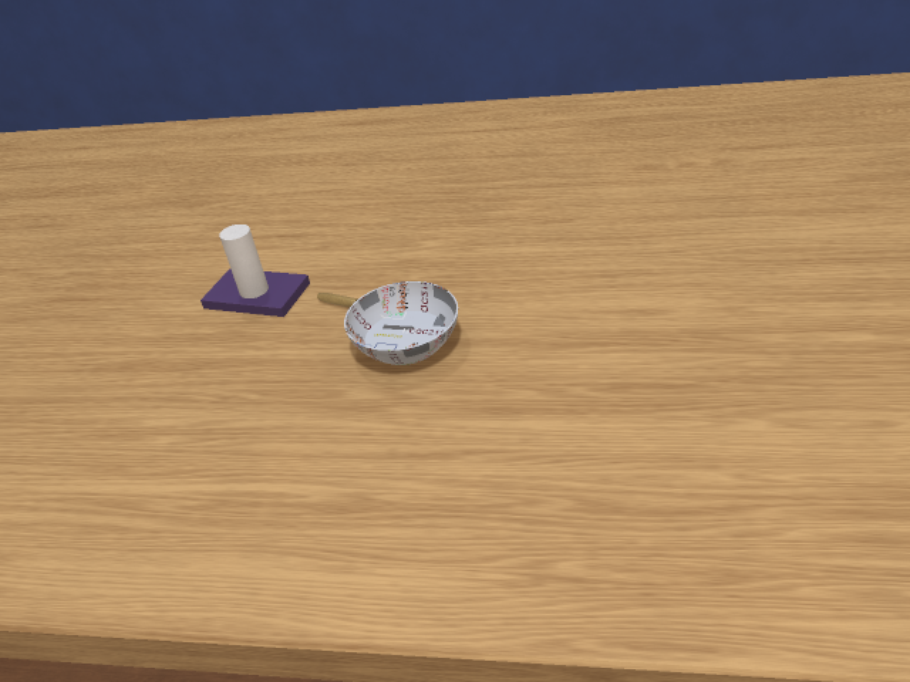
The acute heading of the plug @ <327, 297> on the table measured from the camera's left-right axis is 27°.
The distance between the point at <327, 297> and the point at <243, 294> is 0.06 metres.
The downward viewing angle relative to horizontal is 38°.
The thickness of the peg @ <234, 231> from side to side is 0.02 metres.
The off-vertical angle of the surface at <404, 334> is 90°.
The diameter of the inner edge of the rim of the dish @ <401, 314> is 0.07 metres.
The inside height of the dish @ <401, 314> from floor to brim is 0.02 metres.
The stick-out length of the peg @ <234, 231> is 0.05 metres.
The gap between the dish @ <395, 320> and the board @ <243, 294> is 0.07 metres.
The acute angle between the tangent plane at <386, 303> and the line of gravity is 30°.
